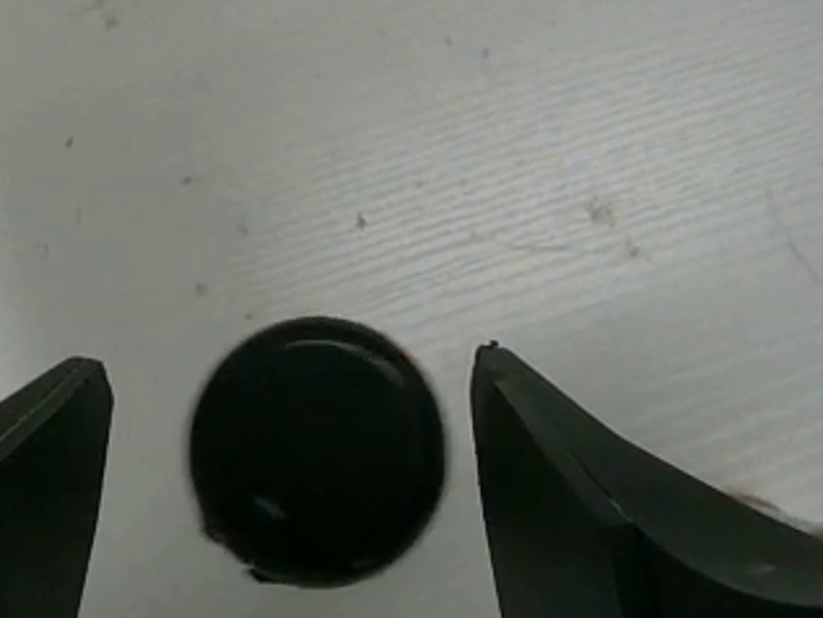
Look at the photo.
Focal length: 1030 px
How wide must the gripper open to fit around the loose bottle at 318,447 in mm?
about 38 millimetres

Give the depth of the loose bottle at 318,447 relative to the camera. I need it in mm.
about 148 millimetres

